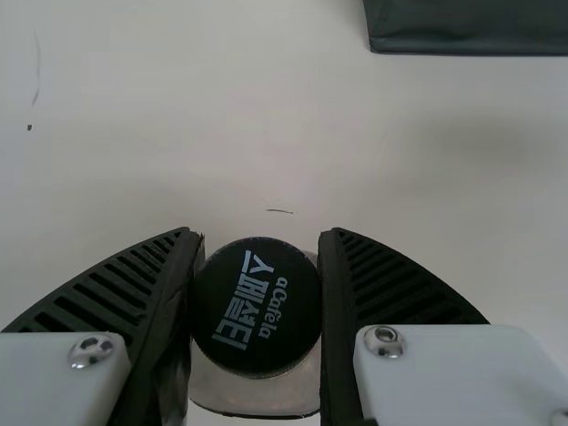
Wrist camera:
When the point at (561, 34) and the point at (207, 296) are compared by camera distance, the farther is the point at (561, 34).
The direct distance between the point at (167, 316) and the point at (207, 296) works out to 19 mm.
The point at (156, 317) appears at a camera distance of 83 mm.
Between the point at (345, 129) and the point at (561, 34), the distance is 290 mm.
From the lens, the point at (345, 129) is about 365 mm away.
